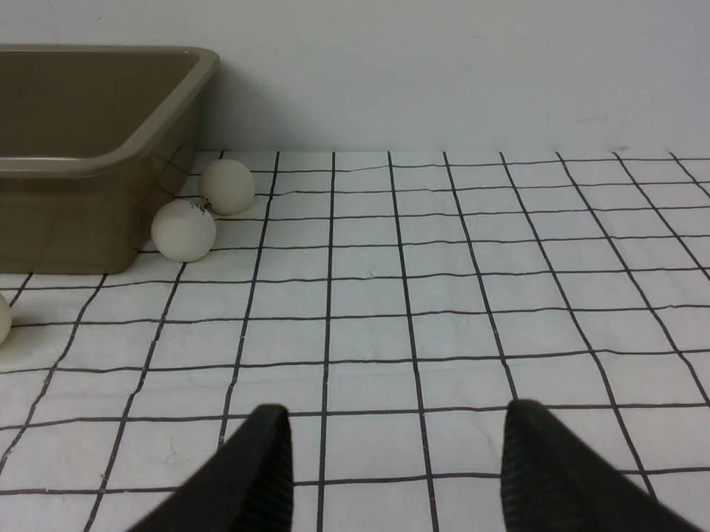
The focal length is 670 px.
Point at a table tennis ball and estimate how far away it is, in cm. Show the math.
Location: (182, 224)
Opposite edges: (155, 217), (211, 247)
Size in pixels = sqrt((211 - 155)^2 + (247 - 217)^2) = 64 px
Actual size ≈ 3.9 cm
Distance from the camera = focal length * actual size / size in pixels = 670 * 3.9 / 64 = 40.8 cm
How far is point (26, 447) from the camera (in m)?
0.310
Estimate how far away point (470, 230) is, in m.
0.470
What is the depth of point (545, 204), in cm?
50.0
